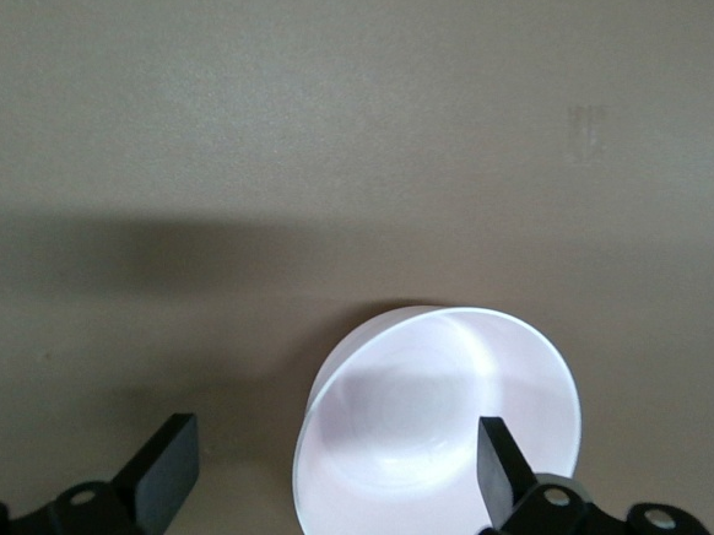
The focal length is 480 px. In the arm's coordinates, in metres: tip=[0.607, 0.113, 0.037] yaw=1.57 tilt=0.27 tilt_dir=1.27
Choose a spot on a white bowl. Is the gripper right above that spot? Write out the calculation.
White bowl: pixel (385, 454)
Spot straight below the gripper: (321, 378)
Gap right in the picture: about 0.029 m
Gap up in the picture: about -0.044 m
Picture right, in the arm's axes = (cos(yaw), sin(yaw)) = (cos(1.57), sin(1.57)) = (0.001, 1.000)
Picture up, in the arm's axes = (-sin(yaw), cos(yaw)) = (-1.000, 0.001)
Move = gap right * picture right + gap up * picture up = 0.029 * (0.001, 1.000) + (-0.044) * (-1.000, 0.001) = (0.044, 0.029) m
Target = tip + move = (0.607, 0.113) + (0.044, 0.029) = (0.651, 0.142) m
Length of the move = sqrt(0.044^2 + 0.029^2) = 0.053 m
Lined up (within 0.02 m)? 0.053 >= 0.02, so no
